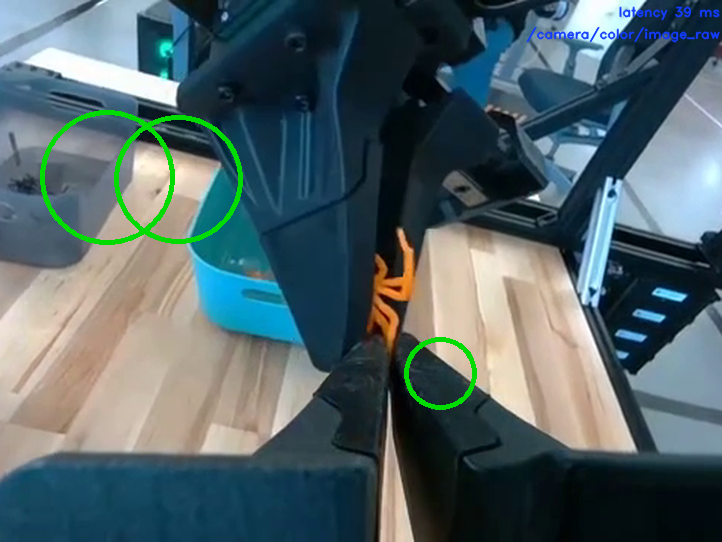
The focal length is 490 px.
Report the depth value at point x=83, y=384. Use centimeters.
about 34.4 centimeters
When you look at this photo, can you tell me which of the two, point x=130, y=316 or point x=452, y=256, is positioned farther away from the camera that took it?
point x=452, y=256
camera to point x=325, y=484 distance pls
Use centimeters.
about 3.5 centimeters
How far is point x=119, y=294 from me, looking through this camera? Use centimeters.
about 41.2 centimeters
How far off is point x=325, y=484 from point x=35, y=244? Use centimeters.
about 44.8 centimeters
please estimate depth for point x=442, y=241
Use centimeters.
about 60.0 centimeters
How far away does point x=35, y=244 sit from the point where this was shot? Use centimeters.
about 39.2 centimeters
